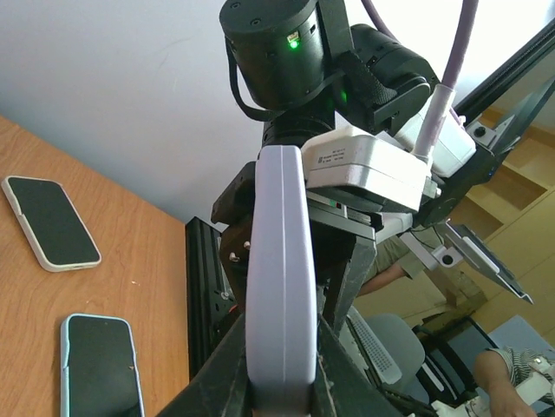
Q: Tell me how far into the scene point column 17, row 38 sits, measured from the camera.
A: Point column 17, row 38 is at a depth of 20.6 inches.
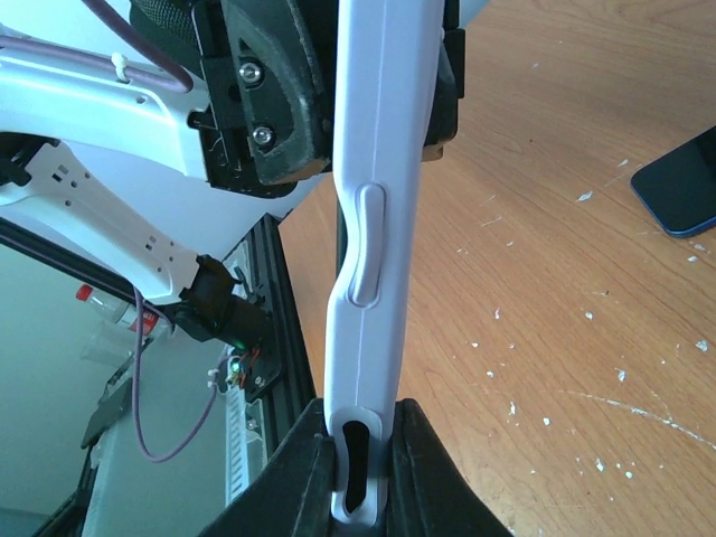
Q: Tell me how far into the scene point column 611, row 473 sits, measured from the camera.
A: Point column 611, row 473 is at a depth of 9.9 inches.
